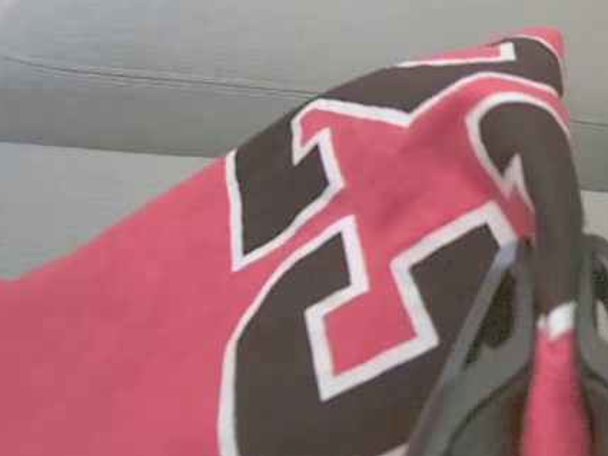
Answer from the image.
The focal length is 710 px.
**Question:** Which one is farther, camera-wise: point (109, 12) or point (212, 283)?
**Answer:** point (109, 12)

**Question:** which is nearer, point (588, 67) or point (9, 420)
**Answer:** point (9, 420)

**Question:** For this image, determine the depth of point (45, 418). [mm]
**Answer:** around 146 mm

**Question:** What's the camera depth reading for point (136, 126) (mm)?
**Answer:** around 491 mm

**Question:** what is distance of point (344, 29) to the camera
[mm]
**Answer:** around 481 mm

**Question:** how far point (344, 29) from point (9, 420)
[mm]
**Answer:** around 377 mm

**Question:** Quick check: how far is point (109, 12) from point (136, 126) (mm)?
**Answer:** around 88 mm

